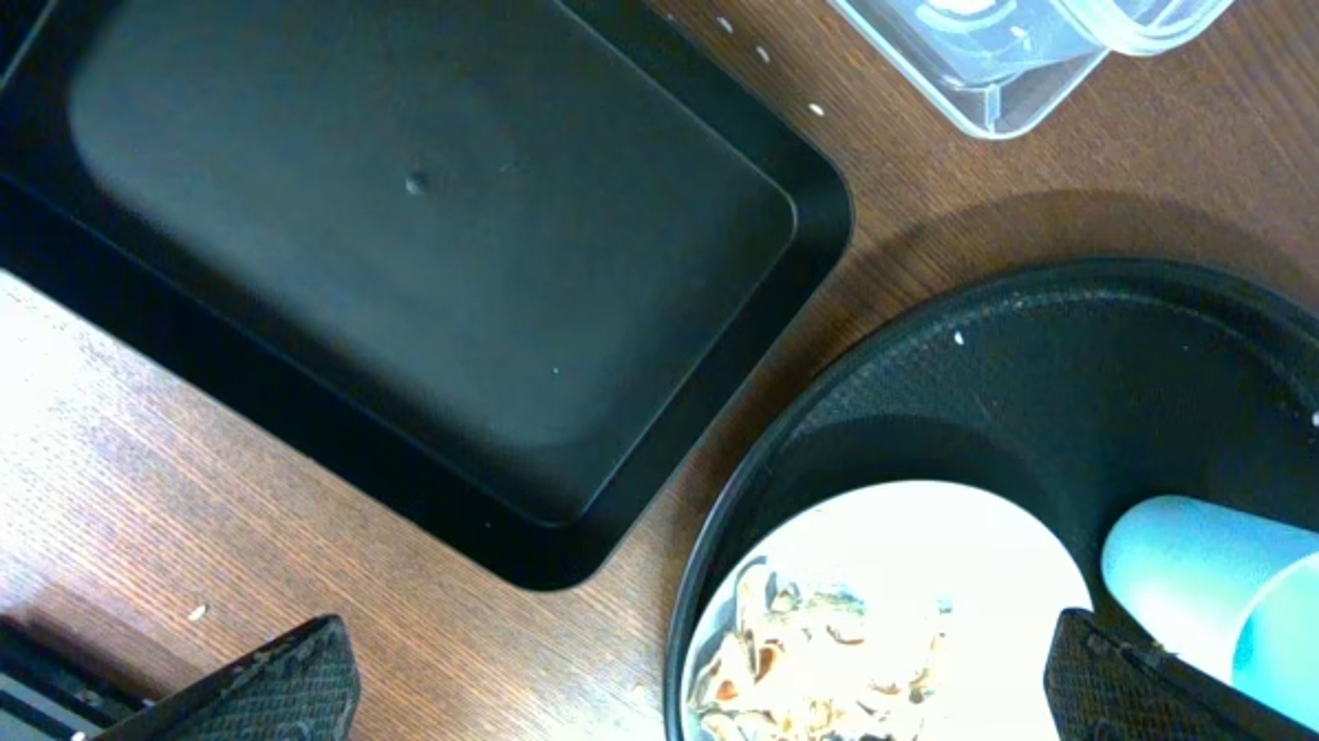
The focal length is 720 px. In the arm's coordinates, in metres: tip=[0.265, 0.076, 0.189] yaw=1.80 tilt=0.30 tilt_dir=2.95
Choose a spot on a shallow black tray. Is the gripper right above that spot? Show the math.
Shallow black tray: pixel (477, 232)
Where the gripper would land: (647, 391)
Offset right in the picture ≈ -0.064 m
Offset up in the picture ≈ 0.062 m
Picture right, in the arm's axes = (cos(yaw), sin(yaw)) = (cos(1.80), sin(1.80)) = (-0.227, 0.974)
Picture up, in the arm's axes = (-sin(yaw), cos(yaw)) = (-0.974, -0.227)
Move = offset right · picture right + offset up · picture up = -0.064 · (-0.227, 0.974) + 0.062 · (-0.974, -0.227) = (-0.046, -0.076) m
Goal = tip + move = (0.265, 0.076) + (-0.046, -0.076) = (0.219, 0.000) m
Length of the move = √((-0.046)² + (-0.076)²) = 0.089 m
Lined up (within 0.02 m)? 0.089 ≥ 0.02, so no
